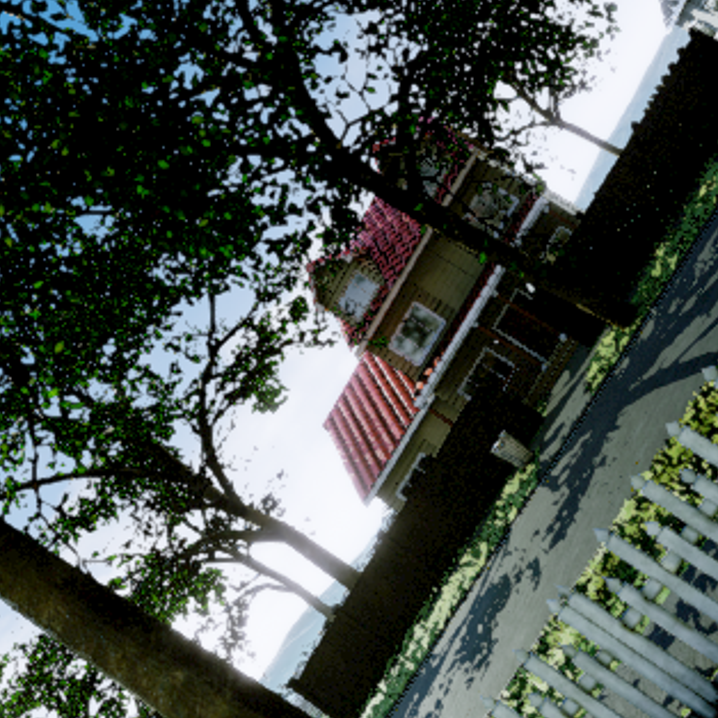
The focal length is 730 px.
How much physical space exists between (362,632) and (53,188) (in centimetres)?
1788

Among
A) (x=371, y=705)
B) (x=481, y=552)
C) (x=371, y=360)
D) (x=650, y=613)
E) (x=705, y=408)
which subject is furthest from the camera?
(x=371, y=360)

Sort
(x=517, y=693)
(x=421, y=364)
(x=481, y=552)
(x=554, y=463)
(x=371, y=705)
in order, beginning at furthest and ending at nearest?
(x=421, y=364) > (x=371, y=705) > (x=481, y=552) > (x=554, y=463) > (x=517, y=693)

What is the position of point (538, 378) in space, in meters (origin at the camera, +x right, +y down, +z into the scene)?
(6.18, 0.55, 24.55)

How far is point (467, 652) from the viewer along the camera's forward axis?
13.5m

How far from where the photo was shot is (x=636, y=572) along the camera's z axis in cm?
699

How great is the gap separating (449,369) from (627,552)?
22.2 metres

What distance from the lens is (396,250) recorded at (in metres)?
26.2

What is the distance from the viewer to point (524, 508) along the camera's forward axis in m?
16.4

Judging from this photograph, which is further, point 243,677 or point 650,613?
point 243,677

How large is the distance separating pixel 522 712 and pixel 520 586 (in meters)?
3.99

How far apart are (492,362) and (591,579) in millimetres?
17631

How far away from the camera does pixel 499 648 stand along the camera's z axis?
37.1 feet

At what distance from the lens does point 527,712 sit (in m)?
8.15

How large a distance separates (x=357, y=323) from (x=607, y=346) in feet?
34.4

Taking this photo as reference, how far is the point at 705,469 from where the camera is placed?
660cm

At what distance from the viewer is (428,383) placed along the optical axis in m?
24.6

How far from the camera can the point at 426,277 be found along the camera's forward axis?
25.8 metres

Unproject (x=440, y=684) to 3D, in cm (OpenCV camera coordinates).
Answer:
(162, 568, 1433)

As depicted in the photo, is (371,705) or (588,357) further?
(371,705)

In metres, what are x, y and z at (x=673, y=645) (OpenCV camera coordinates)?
(2.26, 1.99, 5.37)

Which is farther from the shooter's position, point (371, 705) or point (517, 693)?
point (371, 705)

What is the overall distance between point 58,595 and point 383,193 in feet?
30.5
